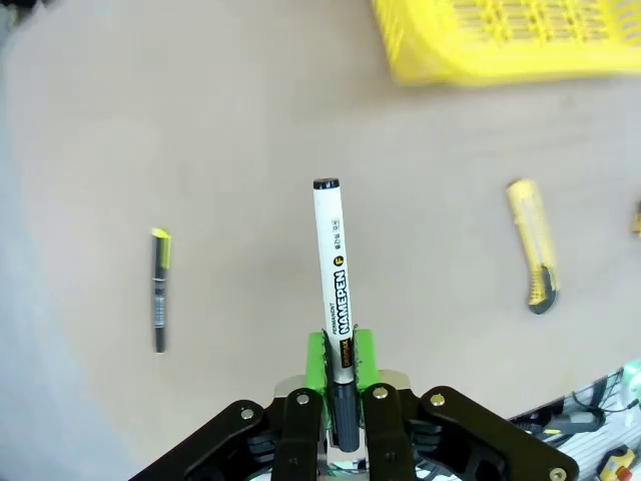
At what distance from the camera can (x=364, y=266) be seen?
1.123 ft

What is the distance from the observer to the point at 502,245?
1.112 ft

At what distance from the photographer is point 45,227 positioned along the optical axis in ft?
1.07

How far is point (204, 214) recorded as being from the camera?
32.7 cm

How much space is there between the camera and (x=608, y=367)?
1.265ft

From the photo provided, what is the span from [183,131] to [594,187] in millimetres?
437

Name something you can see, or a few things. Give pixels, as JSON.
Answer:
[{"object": "black marker", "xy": [336, 291]}]

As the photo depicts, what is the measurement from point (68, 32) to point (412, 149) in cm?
39.1

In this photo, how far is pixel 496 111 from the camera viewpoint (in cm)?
30.3

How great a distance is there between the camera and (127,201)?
0.32 m

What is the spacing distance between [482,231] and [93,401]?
0.52m

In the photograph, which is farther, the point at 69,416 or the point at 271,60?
the point at 69,416

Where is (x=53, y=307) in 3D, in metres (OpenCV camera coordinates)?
(-0.331, 0.063, 0.351)

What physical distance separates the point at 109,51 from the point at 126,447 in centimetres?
49.5

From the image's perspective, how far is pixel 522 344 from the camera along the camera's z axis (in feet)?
1.21

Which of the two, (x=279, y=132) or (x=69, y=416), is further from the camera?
(x=69, y=416)

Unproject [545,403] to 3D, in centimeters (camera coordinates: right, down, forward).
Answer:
(29.6, 19.9, 39.5)
